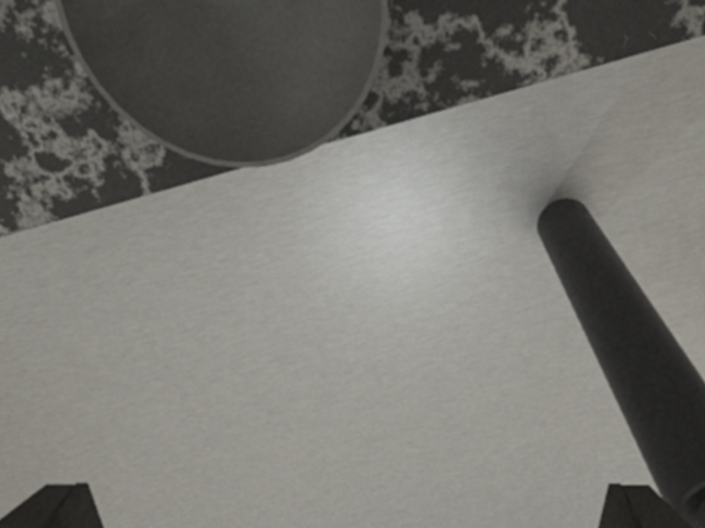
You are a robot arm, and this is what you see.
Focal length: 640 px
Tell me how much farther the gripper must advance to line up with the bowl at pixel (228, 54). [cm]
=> about 30.1 cm
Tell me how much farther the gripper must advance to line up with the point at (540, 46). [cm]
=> about 30.9 cm
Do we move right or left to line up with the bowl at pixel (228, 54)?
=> left
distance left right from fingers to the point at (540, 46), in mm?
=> right: 88 mm
